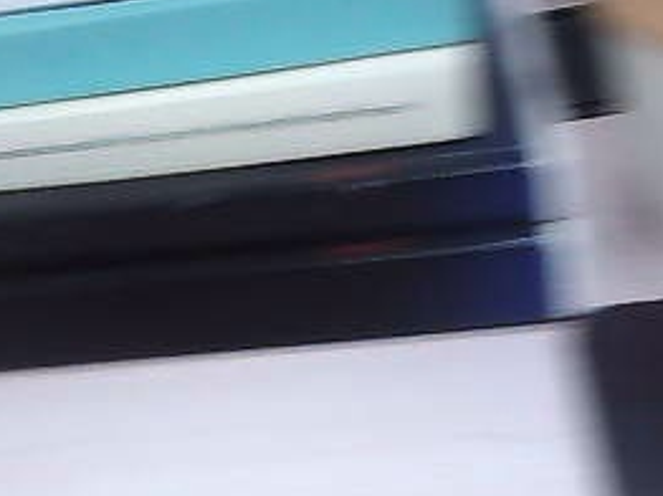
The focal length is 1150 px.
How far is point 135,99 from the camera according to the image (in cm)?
36.7

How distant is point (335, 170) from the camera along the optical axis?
1.173 ft

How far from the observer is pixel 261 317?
14.16 inches

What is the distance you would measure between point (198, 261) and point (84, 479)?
7.8 cm

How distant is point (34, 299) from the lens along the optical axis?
36.1cm

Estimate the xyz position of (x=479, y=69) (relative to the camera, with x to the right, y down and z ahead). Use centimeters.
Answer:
(4.9, -5.8, 39.4)

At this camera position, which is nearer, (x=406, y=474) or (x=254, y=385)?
(x=406, y=474)

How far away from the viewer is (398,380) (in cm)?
34.2

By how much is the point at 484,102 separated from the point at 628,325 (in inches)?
3.41

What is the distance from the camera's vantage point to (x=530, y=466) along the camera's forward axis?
30.1cm

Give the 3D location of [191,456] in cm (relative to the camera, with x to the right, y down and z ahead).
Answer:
(-4.0, 6.0, 32.5)

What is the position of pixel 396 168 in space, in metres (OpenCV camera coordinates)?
(0.019, -0.024, 0.354)

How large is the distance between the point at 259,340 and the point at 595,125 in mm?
176

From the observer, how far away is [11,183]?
37.7cm

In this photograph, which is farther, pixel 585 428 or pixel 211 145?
pixel 211 145

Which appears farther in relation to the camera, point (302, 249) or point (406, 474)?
point (302, 249)

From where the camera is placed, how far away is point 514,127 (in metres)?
0.364

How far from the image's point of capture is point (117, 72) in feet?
1.201

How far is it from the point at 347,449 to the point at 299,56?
0.124 metres

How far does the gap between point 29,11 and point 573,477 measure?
217 millimetres

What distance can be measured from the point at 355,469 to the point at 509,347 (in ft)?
0.222
